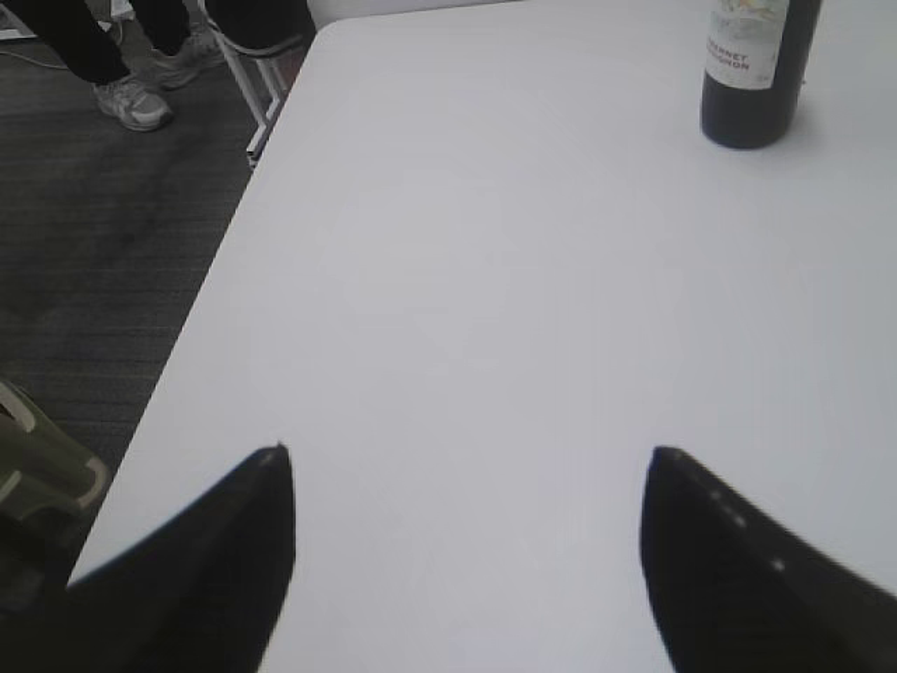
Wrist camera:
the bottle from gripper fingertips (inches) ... 13.1
